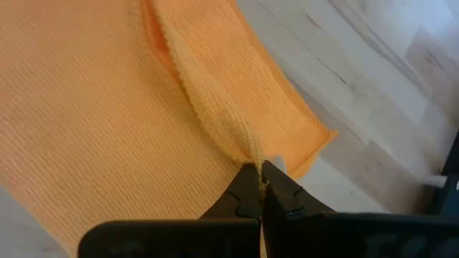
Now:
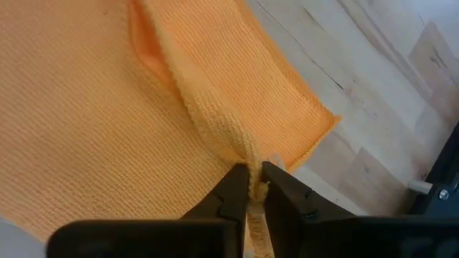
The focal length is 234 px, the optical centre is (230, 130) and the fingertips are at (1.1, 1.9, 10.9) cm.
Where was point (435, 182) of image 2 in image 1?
[450, 174]
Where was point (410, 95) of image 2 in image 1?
[412, 92]
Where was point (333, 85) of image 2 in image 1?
[337, 80]
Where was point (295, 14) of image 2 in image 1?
[297, 18]
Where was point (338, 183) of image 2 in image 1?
[354, 177]
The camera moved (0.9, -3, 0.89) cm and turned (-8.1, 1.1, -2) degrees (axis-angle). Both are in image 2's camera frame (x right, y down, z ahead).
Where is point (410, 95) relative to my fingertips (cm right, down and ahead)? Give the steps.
In image 1: (412, 92)
Lens distortion: small
Corrected for the turn = (412, 92) rotated by (8.1, -1.1, 2) degrees = (412, 64)
Disparity in y = 64 − 95 = -31 px
Pixels from centre = 64 − 130 = -66 px
Depth = (focal length × move down − pixels from centre × move ahead) / disparity = (234 × (-3) − (-66) × 0.89) / (-31) = (-702 − (-58.74)) / (-31) = -643.26 / (-31) = 20.8 cm
Right of the camera ≈ 16.3 cm
Down from the camera ≈ -3.1 cm
Offset = (right, down, depth) − fingertips = (16.3, -3.1, 20.8) − (1.1, 1.9, 10.9) = (15.2, -5.0, 9.9) cm
Would closing now pinch that exact spot? no
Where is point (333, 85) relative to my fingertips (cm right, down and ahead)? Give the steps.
In image 1: (337, 80)
Lens distortion: small
Corrected for the turn = (337, 80) rotated by (8.1, -1.1, 2) degrees = (338, 49)
Disparity in y = 49 − 85 = -36 px
Pixels from centre = 49 − 130 = -81 px
Depth = (focal length × move down − pixels from centre × move ahead) / disparity = (234 × (-3) − (-81) × 0.89) / (-36) = (-702 − (-72.09)) / (-36) = -629.91 / (-36) = 17.5 cm
Right of the camera = (x − centre x) × depth / focal length = (333 − 230) × 17.5 / 234 = 7.7 cm
Down from the camera = (y − centre y) × depth / focal length = (85 − 130) × 17.5 / 234 = -3.4 cm
Offset = (right, down, depth) − fingertips = (7.7, -3.4, 17.5) − (1.1, 1.9, 10.9) = (6.6, -5.3, 6.6) cm
Would closing now pinch that exact spot? no
